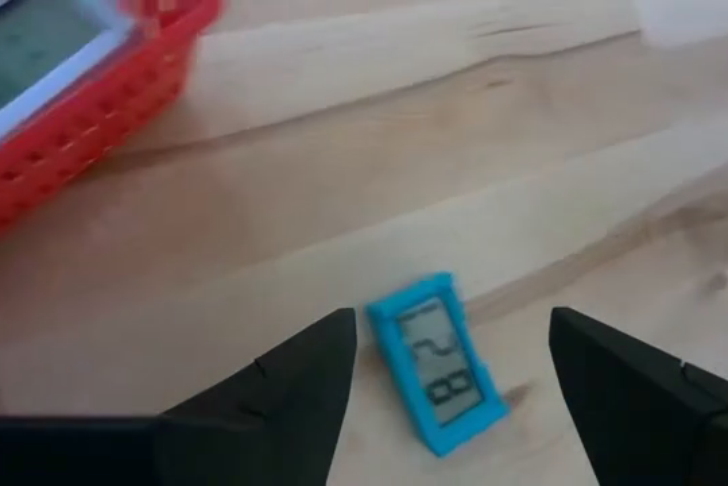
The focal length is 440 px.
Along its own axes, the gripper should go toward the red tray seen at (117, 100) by 9.5 cm left and 5.2 cm up.
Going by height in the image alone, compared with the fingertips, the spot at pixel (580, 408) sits lower.
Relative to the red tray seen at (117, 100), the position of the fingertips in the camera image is lower.
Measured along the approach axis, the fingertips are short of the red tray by 3.2 cm.
